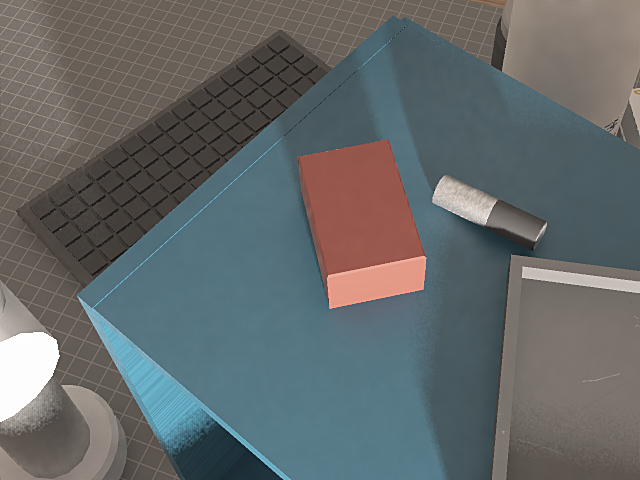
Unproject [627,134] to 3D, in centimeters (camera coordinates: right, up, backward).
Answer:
(26.7, 9.2, -79.4)

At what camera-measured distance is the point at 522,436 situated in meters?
0.355

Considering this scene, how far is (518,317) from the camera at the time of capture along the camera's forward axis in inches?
14.65

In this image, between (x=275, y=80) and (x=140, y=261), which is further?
(x=275, y=80)

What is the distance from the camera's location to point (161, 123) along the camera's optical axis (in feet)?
2.677

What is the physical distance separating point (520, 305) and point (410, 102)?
12.3cm

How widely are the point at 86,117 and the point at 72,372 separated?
0.258 metres

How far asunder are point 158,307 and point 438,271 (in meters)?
0.123

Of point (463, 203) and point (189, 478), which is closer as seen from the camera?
point (463, 203)

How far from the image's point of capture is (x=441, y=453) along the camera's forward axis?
35.6cm

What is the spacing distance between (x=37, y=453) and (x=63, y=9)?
0.507m

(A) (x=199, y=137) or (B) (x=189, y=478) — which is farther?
(A) (x=199, y=137)

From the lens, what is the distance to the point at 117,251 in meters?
0.745

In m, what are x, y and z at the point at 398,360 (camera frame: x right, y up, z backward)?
(0.032, -0.050, -0.378)

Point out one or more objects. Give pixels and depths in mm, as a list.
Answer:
- box (361, 224): 382 mm

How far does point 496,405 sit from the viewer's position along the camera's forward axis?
0.361 metres

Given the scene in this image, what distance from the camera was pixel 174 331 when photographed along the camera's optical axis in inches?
15.36

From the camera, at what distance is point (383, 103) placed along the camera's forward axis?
453 mm
